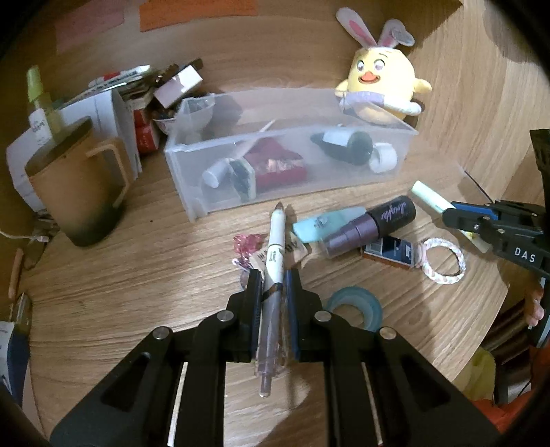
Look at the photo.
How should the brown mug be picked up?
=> Grip it gently by the handle and keep it upright in case there is something inside.
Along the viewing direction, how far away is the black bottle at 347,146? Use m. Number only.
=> 0.182
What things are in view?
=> A clear plastic bin, a mug, bottles, rings, a plush toy and other small items on a wooden table.
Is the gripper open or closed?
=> The two black fingers at the bottom are nearly closed, with only a narrow gap between them.
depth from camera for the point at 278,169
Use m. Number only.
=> 0.182
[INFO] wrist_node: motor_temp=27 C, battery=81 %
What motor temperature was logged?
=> The logged motor temperature was 27 C.
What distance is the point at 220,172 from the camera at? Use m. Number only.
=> 0.165
